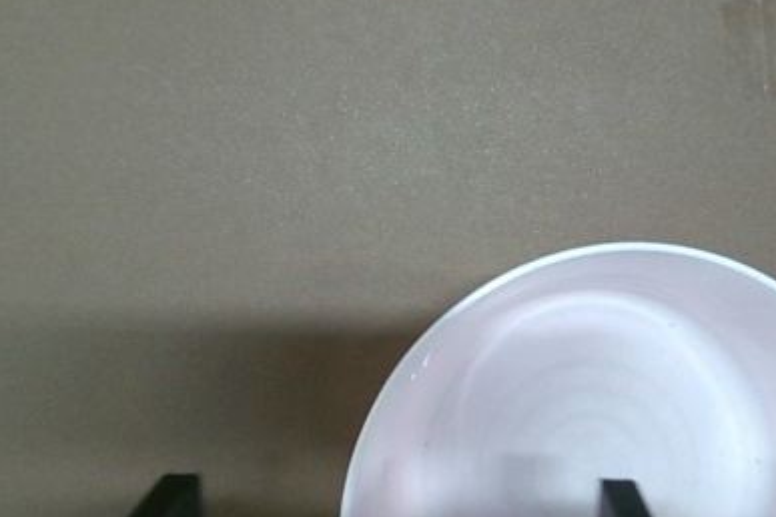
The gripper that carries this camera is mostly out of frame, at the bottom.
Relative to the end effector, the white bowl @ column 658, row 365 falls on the right.
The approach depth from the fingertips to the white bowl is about 0.03m.
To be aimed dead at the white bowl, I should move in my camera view up.
